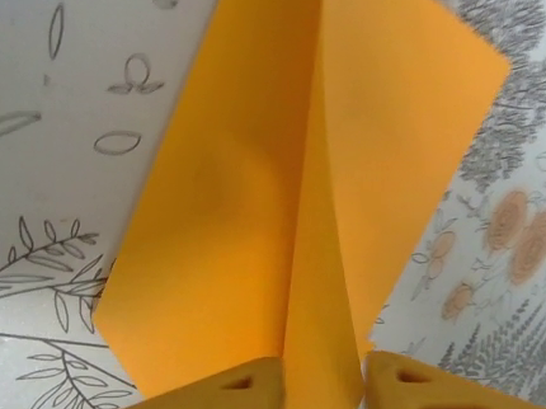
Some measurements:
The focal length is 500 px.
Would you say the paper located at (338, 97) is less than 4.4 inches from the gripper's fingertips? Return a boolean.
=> True
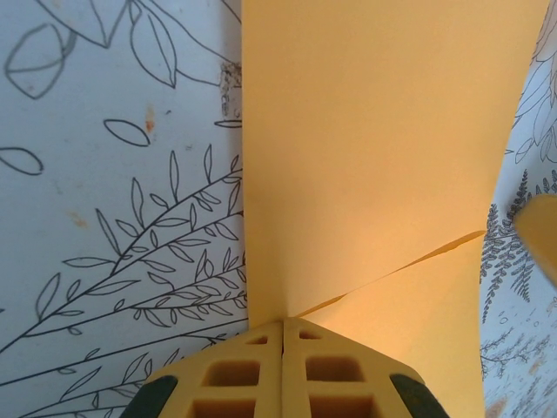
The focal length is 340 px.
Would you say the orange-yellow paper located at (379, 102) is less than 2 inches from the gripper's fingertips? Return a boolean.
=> False
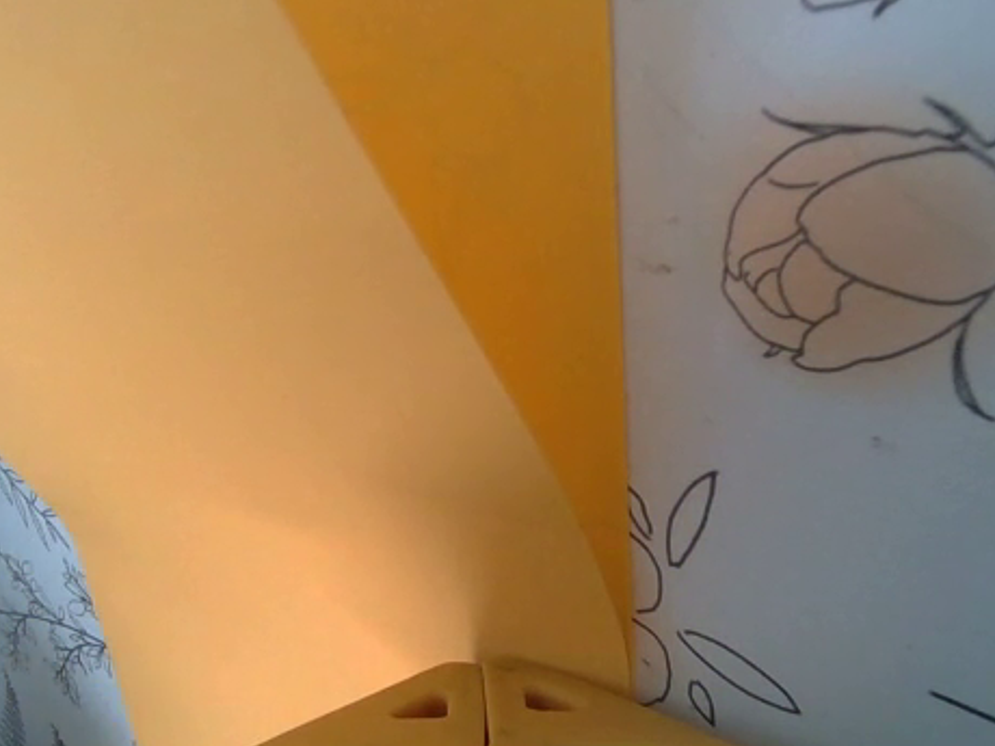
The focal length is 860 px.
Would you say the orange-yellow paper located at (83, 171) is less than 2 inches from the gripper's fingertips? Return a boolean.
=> False
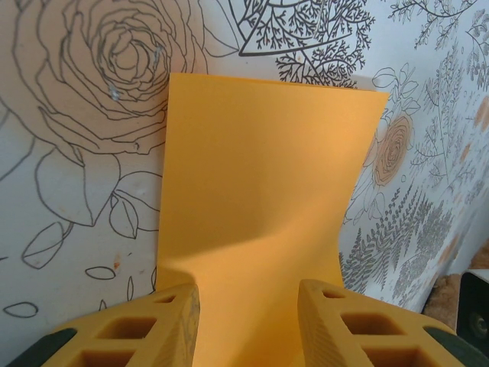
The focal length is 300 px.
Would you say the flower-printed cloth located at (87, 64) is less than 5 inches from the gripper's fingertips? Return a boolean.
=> True
